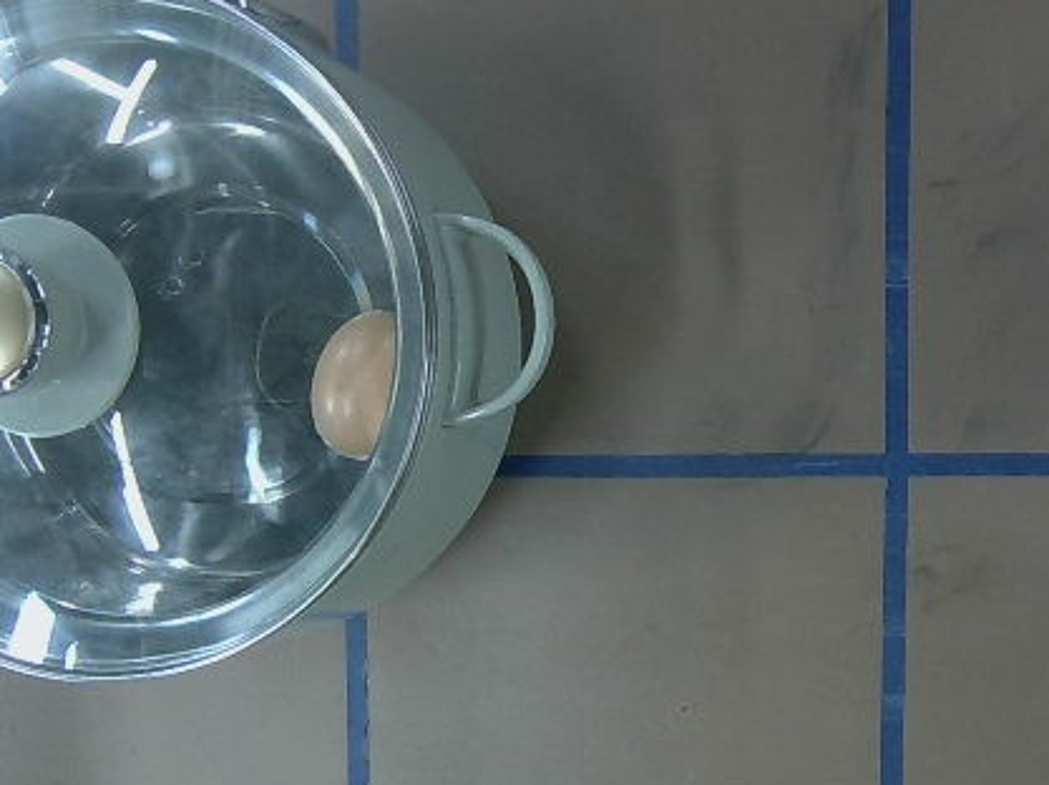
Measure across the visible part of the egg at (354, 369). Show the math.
Physical size ≈ 5.6 cm
Edge pixels: (341, 453), (364, 312)
Apparent size = √((364 − 341)² + (453 − 312)²) = 143 px
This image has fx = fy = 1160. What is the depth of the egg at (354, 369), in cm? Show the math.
Distance = focal length × physical size / apparent size = 1160 × 5.6 / 143 = 45.4 cm
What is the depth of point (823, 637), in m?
0.51
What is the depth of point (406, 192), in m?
0.38
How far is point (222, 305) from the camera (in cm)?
48.4
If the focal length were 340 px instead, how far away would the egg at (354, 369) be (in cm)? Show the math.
Distance = focal length × physical size / apparent size = 340 × 5.6 / 143 = 13.3 cm
